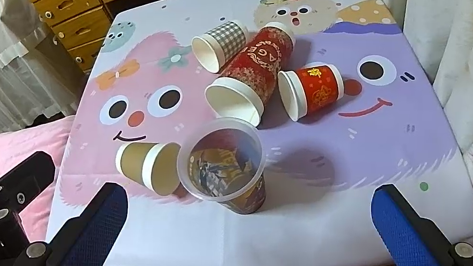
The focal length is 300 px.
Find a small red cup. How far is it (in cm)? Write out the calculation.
Position in the image: (310, 89)
Endpoints: (306, 66), (316, 110)
Span in pixels = √((316 − 306)² + (110 − 66)²) = 45 px
Real span ≈ 7.2 cm
Distance from the camera = focal length × real span / span in pixels = 300 × 7.2 / 45 = 48.0 cm
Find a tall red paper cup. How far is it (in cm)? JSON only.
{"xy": [246, 84], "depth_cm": 45.6}
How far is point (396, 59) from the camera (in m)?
0.549
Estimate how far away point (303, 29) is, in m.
0.654
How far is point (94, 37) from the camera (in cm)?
160.0
